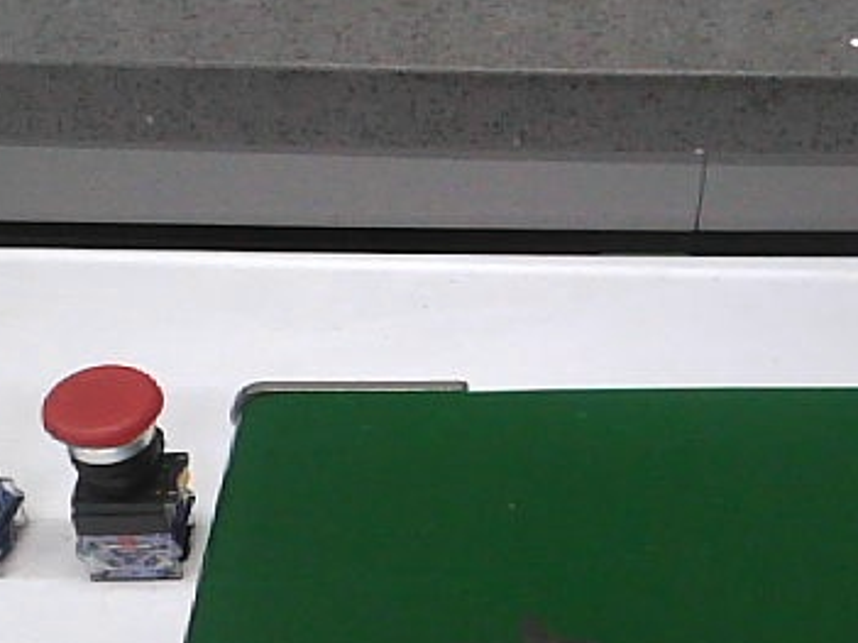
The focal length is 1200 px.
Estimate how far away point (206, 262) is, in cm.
58.6
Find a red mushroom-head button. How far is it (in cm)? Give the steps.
Pixel: (103, 404)
Opposite edges: (45, 405), (160, 405)
Size in the image = 160 - 45 = 115 px
Actual size: about 3.7 cm
Distance = focal length * actual size / size in the image = 1200 * 3.7 / 115 = 38.6 cm
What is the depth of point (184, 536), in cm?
43.6
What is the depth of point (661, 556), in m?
0.35
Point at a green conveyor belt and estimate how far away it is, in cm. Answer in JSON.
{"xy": [810, 570], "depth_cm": 34.9}
